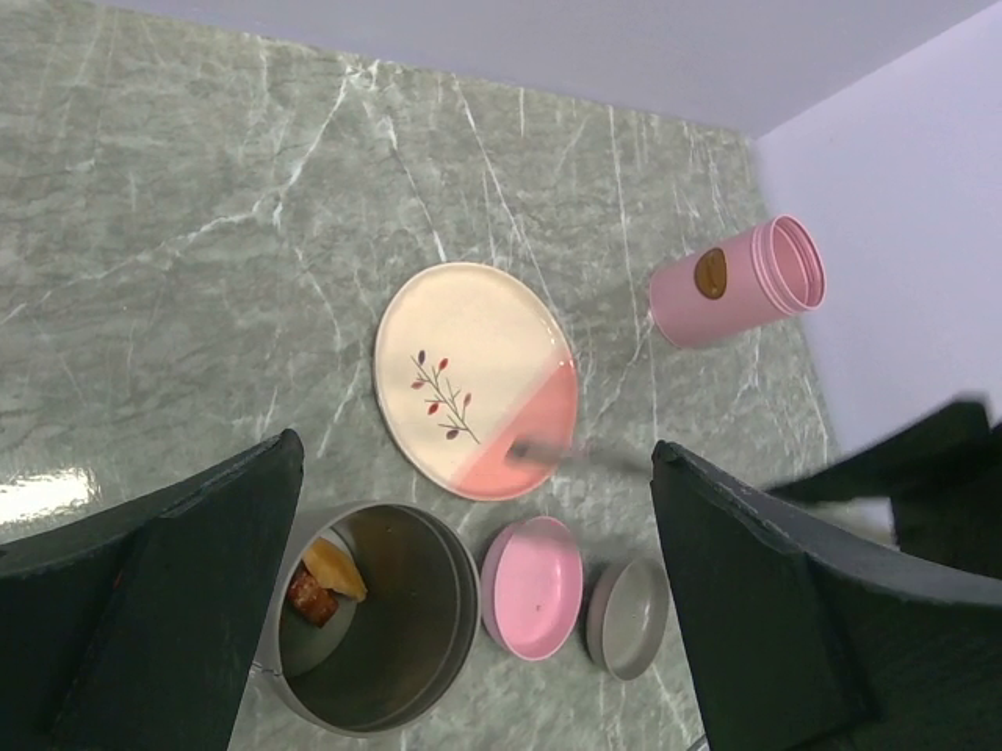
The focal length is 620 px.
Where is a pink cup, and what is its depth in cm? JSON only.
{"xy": [771, 280], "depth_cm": 60.5}
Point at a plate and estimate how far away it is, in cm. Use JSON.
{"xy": [475, 374], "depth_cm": 53.0}
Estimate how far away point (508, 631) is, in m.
0.492
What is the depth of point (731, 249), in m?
0.639
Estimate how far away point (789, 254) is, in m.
0.665
